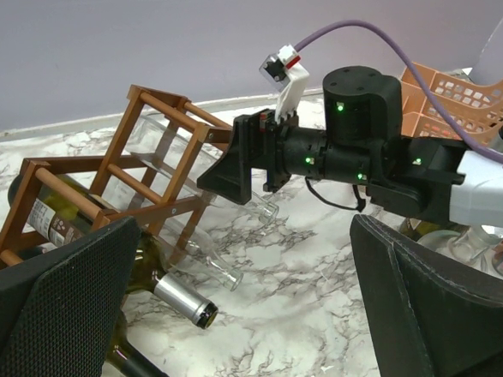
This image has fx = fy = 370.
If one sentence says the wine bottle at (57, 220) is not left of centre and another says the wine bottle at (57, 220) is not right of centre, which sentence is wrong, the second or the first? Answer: the first
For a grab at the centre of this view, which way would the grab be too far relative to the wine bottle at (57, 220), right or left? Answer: right
